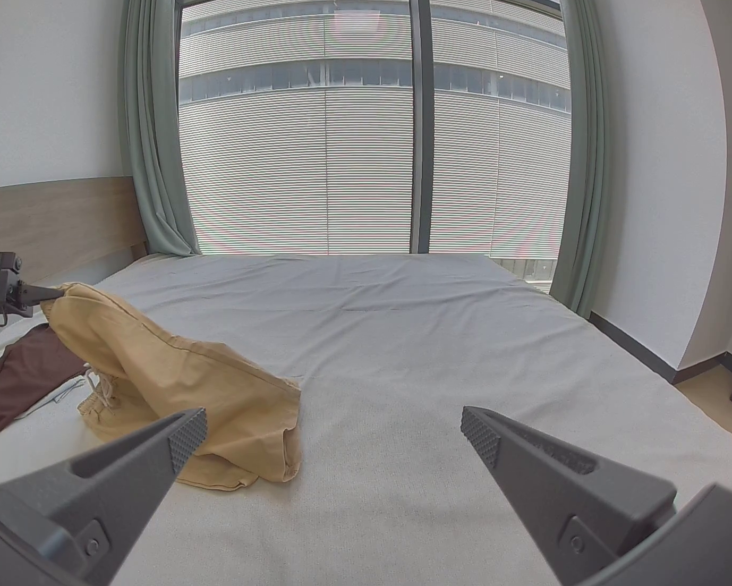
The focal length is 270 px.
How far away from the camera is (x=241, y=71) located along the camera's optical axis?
1140 mm

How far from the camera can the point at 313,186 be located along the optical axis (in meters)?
1.432

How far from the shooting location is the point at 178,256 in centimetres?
129.8

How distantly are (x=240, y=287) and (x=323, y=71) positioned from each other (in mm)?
1238

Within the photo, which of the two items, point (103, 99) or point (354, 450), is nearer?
point (354, 450)

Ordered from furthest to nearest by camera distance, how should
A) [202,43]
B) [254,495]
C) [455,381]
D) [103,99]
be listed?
[202,43] → [103,99] → [455,381] → [254,495]

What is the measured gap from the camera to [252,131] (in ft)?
4.168

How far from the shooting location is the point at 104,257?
99.4 centimetres

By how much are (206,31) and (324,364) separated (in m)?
1.891

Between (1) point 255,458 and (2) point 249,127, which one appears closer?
(1) point 255,458

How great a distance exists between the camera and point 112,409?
0.355m

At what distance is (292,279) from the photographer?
106.1 cm

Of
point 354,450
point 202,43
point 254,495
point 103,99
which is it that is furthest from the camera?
point 202,43

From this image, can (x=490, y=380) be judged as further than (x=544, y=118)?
No

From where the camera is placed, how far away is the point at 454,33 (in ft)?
3.661

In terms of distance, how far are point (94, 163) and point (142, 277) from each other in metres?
0.702

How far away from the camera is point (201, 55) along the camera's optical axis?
41.59 inches

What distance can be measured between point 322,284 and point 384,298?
250mm

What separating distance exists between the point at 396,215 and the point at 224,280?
1.003m

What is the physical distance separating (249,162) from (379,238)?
2.822ft

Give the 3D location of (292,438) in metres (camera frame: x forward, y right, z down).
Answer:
(0.362, -0.101, 0.210)

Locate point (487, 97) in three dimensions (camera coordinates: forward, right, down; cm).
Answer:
(124.5, 70.1, -104.8)

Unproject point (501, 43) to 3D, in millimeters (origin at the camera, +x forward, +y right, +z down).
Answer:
(1137, 834, -1397)
